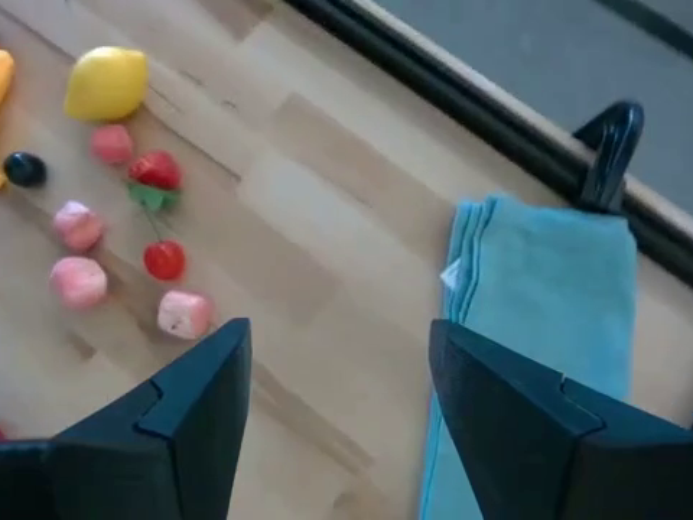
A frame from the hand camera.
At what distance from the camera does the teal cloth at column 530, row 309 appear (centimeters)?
The camera is 30.8 cm from the teal cloth at column 530, row 309.

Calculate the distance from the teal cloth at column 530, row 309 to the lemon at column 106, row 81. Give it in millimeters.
That's roughly 305 mm.

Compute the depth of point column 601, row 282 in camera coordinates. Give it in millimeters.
Maybe 313 mm.

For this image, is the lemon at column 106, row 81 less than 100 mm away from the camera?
no

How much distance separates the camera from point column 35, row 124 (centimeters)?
It's about 31.0 cm away.

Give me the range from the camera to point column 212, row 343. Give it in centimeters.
Point column 212, row 343 sits about 8.9 cm away.

